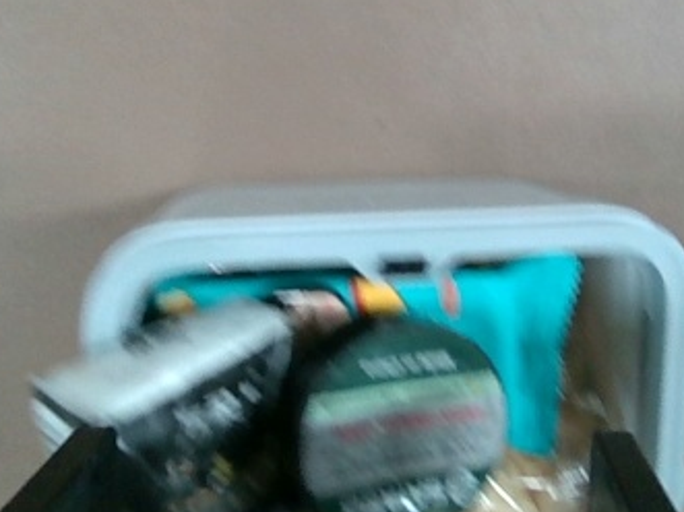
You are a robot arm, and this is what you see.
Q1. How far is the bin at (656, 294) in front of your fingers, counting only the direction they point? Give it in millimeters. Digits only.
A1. 46

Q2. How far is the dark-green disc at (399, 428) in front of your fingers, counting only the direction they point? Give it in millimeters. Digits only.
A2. 23

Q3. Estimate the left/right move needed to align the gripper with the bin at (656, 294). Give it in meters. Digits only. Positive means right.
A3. 0.075

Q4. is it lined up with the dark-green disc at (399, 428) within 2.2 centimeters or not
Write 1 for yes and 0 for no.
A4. 1

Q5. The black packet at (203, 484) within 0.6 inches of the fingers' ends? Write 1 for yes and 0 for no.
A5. 0

